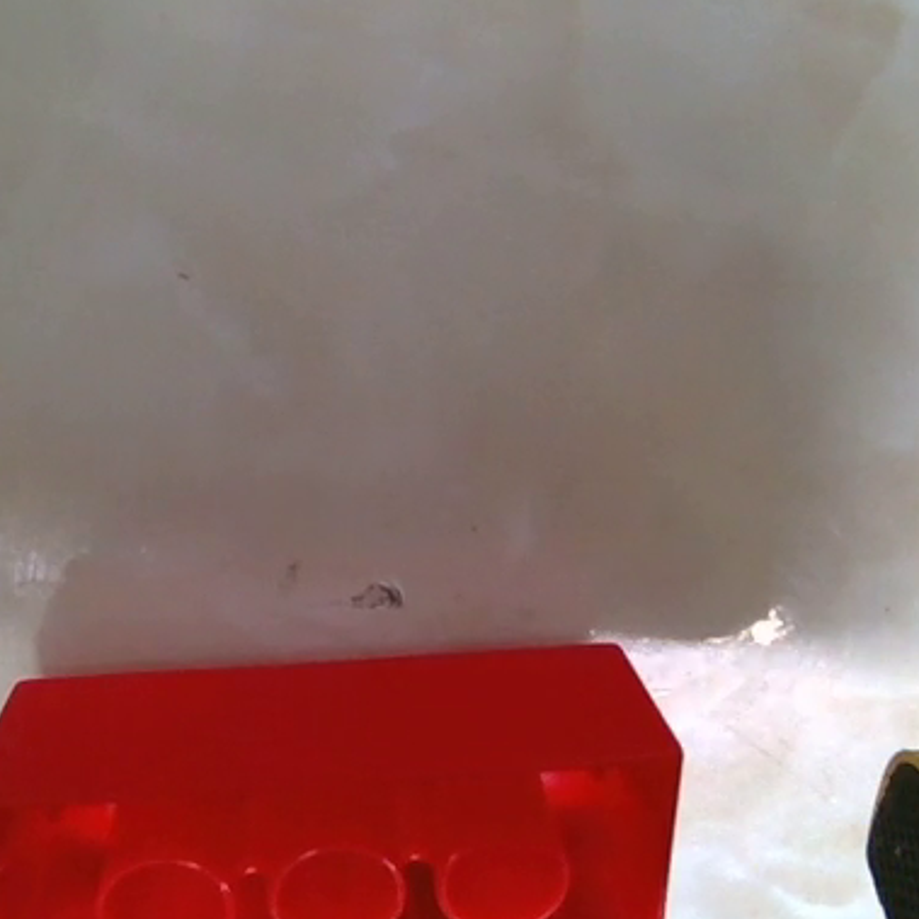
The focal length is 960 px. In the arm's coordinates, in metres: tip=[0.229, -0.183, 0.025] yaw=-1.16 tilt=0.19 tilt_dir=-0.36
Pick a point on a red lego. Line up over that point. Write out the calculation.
Red lego: at (326, 825)
Where the gripper would land: (402, 792)
Gap right in the picture: about -0.008 m
Gap up in the picture: about 0.000 m
Picture right, in the arm's axes = (cos(yaw), sin(yaw)) = (cos(-1.16), sin(-1.16)) = (0.399, -0.917)
Picture up, in the arm's axes = (-sin(yaw), cos(yaw)) = (0.917, 0.399)
Move = gap right * picture right + gap up * picture up = -0.008 * (0.399, -0.917) + 0.000 * (0.917, 0.399) = (-0.003, 0.007) m
Target = tip + move = (0.229, -0.183) + (-0.003, 0.007) = (0.226, -0.176) m
Distance to move = sqrt((-0.003)^2 + 0.007^2) = 0.008 m
Already lined up (within 0.02 m)? 0.008 < 0.02, so yes
